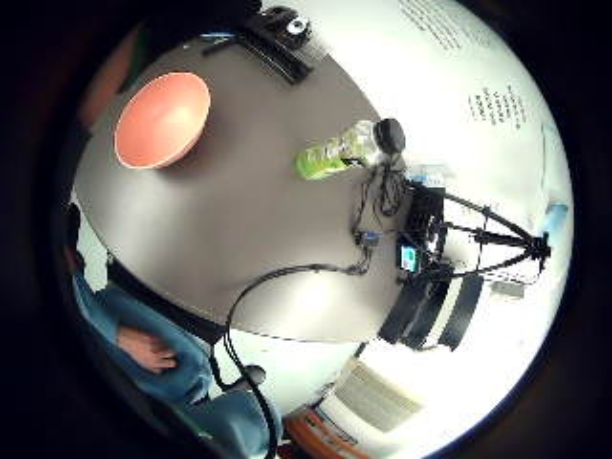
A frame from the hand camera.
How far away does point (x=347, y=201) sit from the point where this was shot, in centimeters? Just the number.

36.2

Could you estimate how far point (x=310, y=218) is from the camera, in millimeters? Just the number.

310

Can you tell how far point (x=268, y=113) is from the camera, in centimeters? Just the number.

23.9

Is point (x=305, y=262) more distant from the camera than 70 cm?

no

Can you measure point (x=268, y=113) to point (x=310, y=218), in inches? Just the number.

9.3

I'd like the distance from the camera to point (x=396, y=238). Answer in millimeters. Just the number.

512

